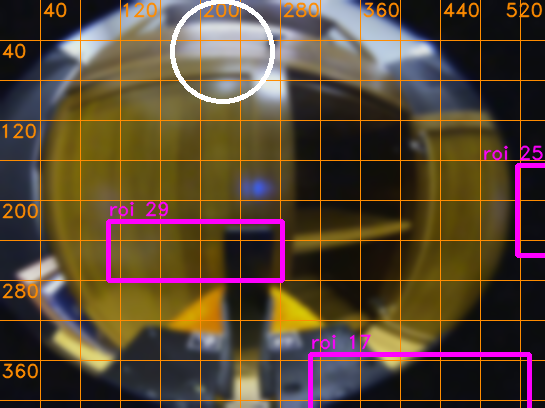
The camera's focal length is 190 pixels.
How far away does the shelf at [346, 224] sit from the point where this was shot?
26.8 cm
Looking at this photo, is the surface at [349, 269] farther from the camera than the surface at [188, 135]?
Yes
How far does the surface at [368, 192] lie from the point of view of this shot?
36.7 cm
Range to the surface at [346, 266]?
43.3 cm
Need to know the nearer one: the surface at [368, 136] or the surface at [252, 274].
The surface at [252, 274]
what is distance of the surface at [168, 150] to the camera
12.2 cm
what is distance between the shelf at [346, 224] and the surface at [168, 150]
26.1 cm
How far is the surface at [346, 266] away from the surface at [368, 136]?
37.0 cm
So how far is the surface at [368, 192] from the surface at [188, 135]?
37.2 cm
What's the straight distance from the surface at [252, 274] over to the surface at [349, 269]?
39.9 cm
